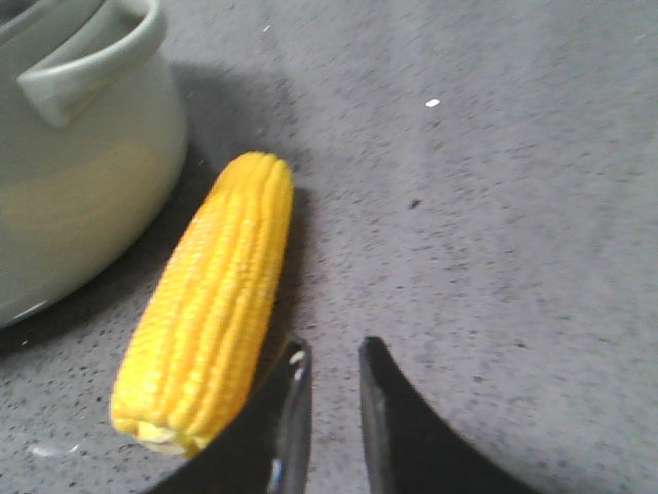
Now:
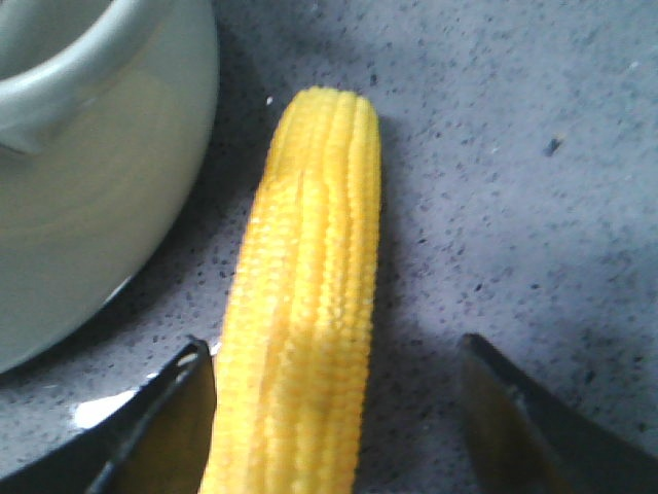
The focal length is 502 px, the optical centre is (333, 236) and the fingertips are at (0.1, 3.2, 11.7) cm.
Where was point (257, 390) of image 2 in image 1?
[174, 308]
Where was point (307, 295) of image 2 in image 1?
[223, 253]
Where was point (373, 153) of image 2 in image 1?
[285, 190]
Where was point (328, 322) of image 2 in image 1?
[235, 271]
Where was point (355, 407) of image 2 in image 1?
[252, 340]
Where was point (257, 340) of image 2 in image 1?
[181, 279]
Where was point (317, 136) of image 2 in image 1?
[244, 172]
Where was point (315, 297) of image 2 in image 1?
[228, 256]
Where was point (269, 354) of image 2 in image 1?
[188, 286]
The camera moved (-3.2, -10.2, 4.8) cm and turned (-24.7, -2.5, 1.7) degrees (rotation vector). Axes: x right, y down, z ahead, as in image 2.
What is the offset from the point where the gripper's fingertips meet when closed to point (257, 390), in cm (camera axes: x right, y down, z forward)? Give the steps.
In image 1: (174, 308)
Lens distortion: small
Without the rotation = (174, 308) rotated by (24.7, 2.5, -1.7) degrees = (193, 92)
Disparity in y = 92 − 390 = -298 px
Pixels from centre = 92 − 236 = -144 px
Depth = (focal length × move down − pixels from centre × move ahead) / disparity = (502 × (-10.2) − (-144) × 4.8) / (-298) = (-5120.4 − (-691.2)) / (-298) = -4429.2 / (-298) = 14.9 cm
Right of the camera = (x − centre x) × depth / focal length = (257 − 333) × 14.9 / 502 = -2.3 cm
Down from the camera = (y − centre y) × depth / focal length = (390 − 236) × 14.9 / 502 = 4.6 cm
From the fingertips = (right, down, depth) − fingertips = (-2.3, 4.6, 14.9) − (0.1, 3.2, 11.7) = (-2.4, 1.4, 3.2) cm
Between the fingers? no
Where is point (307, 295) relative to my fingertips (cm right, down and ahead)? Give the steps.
In image 1: (223, 253)
Lens distortion: small
Without the rotation = (223, 253) rotated by (24.7, 2.5, -1.7) degrees = (235, 30)
Disparity in y = 30 − 295 = -265 px
Pixels from centre = 30 − 236 = -206 px
Depth = (focal length × move down − pixels from centre × move ahead) / disparity = (502 × (-10.2) − (-206) × 4.8) / (-265) = (-5120.4 − (-988.8)) / (-265) = -4131.6 / (-265) = 15.6 cm
Right of the camera = (x − centre x) × depth / focal length = (307 − 333) × 15.6 / 502 = -0.8 cm
Down from the camera = (y − centre y) × depth / focal length = (295 − 236) × 15.6 / 502 = 1.8 cm
From the fingertips = (right, down, depth) − fingertips = (-0.8, 1.8, 15.6) − (0.1, 3.2, 11.7) = (-0.9, -1.4, 3.9) cm
Between the fingers? no
